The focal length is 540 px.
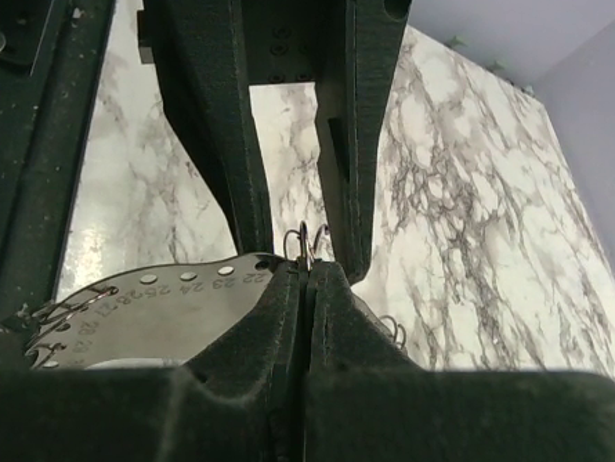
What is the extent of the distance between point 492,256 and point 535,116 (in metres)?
0.38

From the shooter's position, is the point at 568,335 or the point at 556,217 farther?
the point at 556,217

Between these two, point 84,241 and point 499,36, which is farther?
point 499,36

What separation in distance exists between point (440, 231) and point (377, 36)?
17.39 inches

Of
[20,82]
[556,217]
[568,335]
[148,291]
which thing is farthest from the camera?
[556,217]

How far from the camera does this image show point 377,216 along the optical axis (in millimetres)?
516

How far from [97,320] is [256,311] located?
0.07 meters

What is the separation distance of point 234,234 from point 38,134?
11.13 inches

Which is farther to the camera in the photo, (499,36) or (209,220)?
(499,36)

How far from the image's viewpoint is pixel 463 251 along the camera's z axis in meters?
0.57

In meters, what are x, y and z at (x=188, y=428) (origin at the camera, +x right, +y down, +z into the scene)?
(-0.008, 0.014, 0.040)

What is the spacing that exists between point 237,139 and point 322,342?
70 mm

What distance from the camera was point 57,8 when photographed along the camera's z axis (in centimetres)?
42.1

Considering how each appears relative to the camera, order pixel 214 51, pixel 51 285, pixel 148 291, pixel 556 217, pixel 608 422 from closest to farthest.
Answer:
pixel 608 422 < pixel 214 51 < pixel 148 291 < pixel 51 285 < pixel 556 217

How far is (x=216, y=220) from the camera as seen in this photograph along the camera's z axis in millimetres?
409

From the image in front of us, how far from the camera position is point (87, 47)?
0.43 m

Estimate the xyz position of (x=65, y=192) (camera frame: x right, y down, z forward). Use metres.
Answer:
(-0.160, -0.026, 0.366)

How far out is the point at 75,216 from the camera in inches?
13.77

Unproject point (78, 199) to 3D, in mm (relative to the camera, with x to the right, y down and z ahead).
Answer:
(-147, -20, 356)

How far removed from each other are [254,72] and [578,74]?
2.836 ft

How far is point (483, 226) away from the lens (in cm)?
61.4

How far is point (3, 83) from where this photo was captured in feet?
1.20

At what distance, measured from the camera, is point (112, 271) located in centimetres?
34.7
